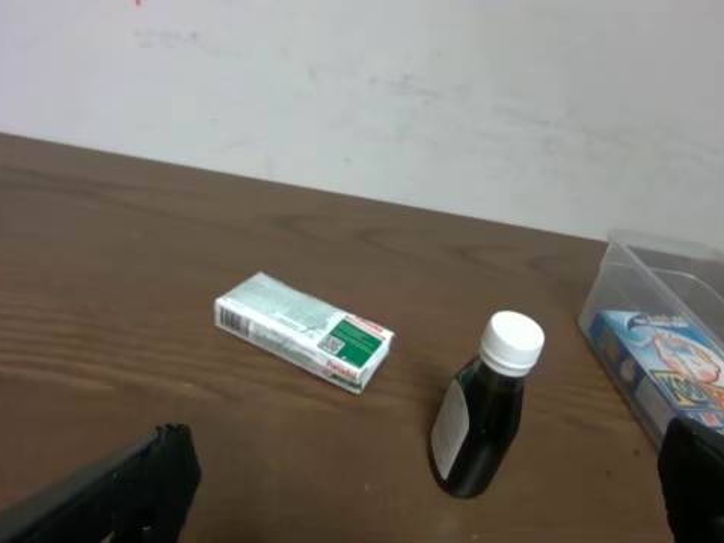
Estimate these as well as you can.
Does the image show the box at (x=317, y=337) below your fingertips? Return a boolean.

False.

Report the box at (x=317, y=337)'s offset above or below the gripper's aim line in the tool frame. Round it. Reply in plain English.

Move the gripper 0.12 meters down.

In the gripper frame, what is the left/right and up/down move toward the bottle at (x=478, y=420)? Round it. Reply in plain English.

You'd move 0.03 meters right and 0.11 meters down.

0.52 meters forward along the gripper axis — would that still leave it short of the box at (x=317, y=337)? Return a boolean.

false

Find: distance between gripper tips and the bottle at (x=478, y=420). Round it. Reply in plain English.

Approximately 0.18 meters.

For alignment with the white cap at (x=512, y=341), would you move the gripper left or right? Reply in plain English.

right

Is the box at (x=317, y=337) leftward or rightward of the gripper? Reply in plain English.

Looks like left.

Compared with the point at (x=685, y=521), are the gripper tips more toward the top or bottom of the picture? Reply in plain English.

The gripper tips are closer to the top edge than the point at (x=685, y=521).

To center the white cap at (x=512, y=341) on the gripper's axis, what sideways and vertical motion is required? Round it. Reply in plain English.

Shift 0.05 meters right and 0.07 meters down.

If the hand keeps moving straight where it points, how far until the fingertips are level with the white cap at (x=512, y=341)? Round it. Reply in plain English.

0.13 meters forward.

